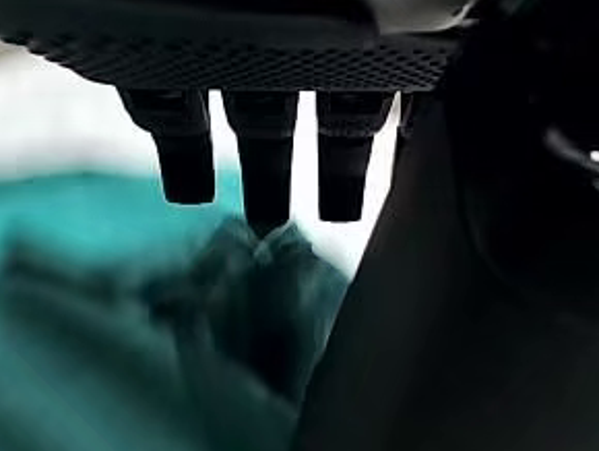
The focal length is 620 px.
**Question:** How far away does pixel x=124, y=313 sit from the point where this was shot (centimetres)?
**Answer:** It's about 17.5 cm away.

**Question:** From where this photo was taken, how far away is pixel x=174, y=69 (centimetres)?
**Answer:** It's roughly 8.2 cm from the lens.

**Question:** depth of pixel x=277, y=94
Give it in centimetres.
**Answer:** The camera is 11.1 cm from pixel x=277, y=94.

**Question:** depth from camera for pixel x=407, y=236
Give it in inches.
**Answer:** I'd estimate 2.4 in.

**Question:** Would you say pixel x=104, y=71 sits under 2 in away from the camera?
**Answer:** Nope.

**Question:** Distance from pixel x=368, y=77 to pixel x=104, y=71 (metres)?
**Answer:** Approximately 0.036 m.

